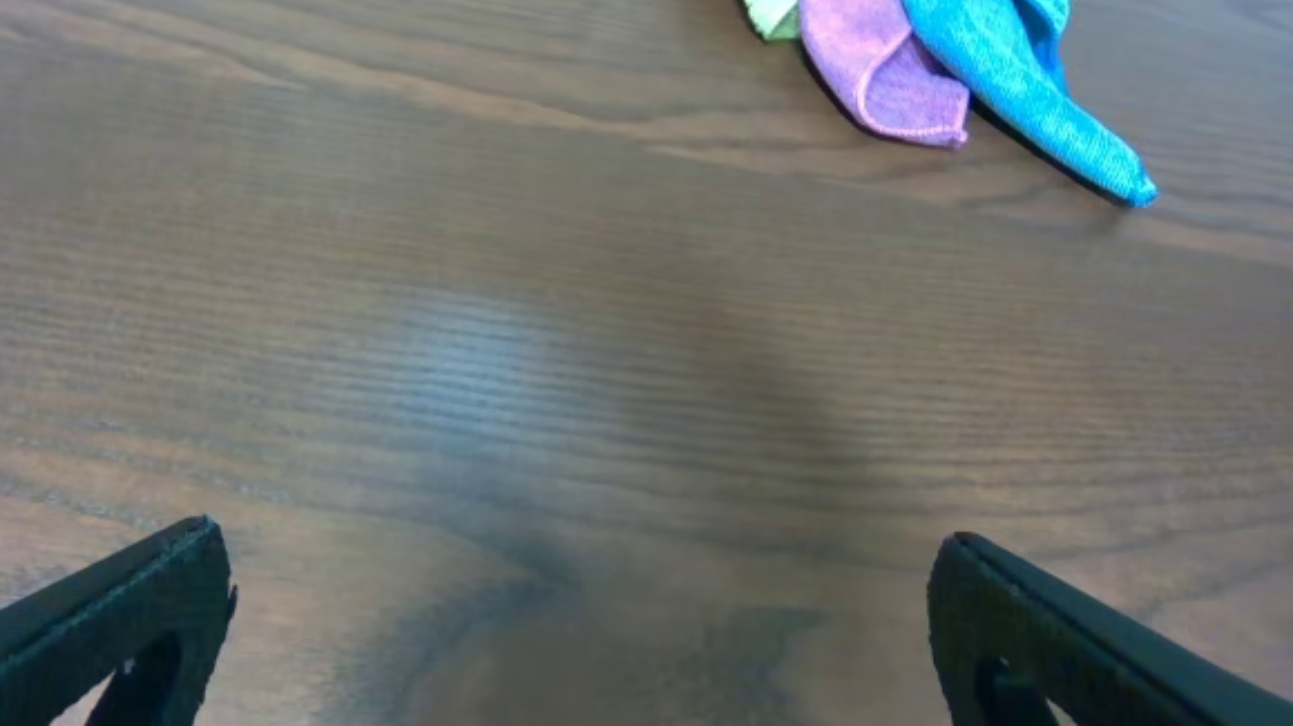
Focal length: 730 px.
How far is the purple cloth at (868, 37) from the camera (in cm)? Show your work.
Physical span ≈ 4.9 cm
Opposite edges: (818, 66), (905, 16)
Span in pixels = sqrt((905 - 818)^2 + (66 - 16)^2) = 100 px
Distance = focal length * physical span / span in pixels = 730 * 4.9 / 100 = 35.8 cm
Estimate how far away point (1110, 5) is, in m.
0.464
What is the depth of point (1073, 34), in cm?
43.3
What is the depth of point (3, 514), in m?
0.183
